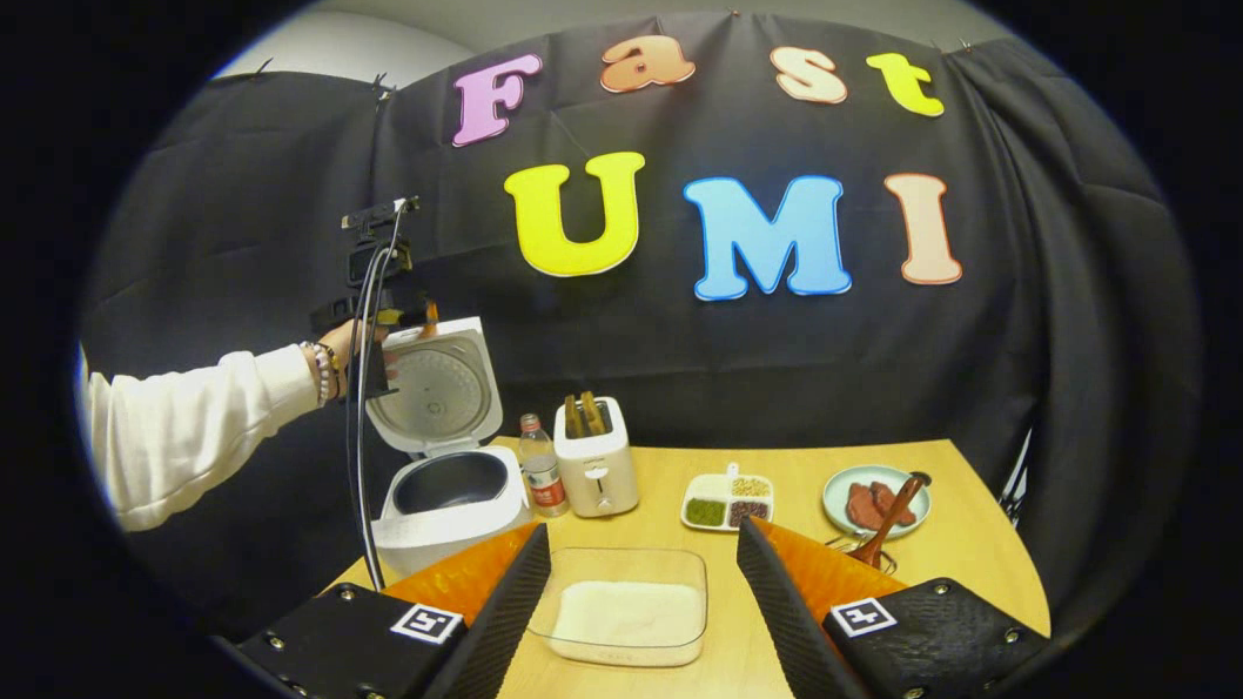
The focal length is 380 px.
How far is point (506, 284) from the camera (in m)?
0.84
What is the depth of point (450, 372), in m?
0.54
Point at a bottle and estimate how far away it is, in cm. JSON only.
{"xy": [535, 449], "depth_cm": 59.1}
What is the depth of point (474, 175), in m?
0.74
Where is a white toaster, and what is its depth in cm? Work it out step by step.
Position in the image: (597, 472)
Edge pixels: (558, 466), (630, 450)
Span in pixels = √((630 - 558)² + (466 - 450)²) = 74 px
Physical span ≈ 12.2 cm
Depth = focal length × physical span / span in pixels = 380 × 12.2 / 74 = 62.6 cm
